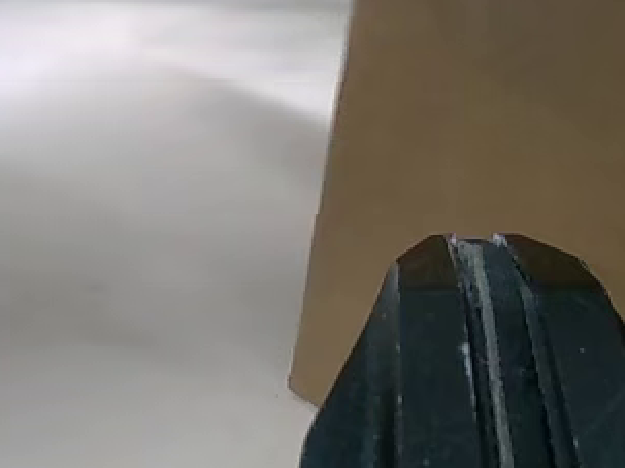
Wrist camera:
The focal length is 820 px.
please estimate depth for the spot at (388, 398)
About 6.5cm.
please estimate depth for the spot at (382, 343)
About 7.0cm.
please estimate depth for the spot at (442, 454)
About 5.9cm.
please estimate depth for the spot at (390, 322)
About 7.1cm.
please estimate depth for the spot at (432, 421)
About 6.1cm.
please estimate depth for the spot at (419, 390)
About 6.3cm.
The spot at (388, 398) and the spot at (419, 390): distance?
About 0.3cm.
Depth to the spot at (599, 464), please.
About 5.8cm.
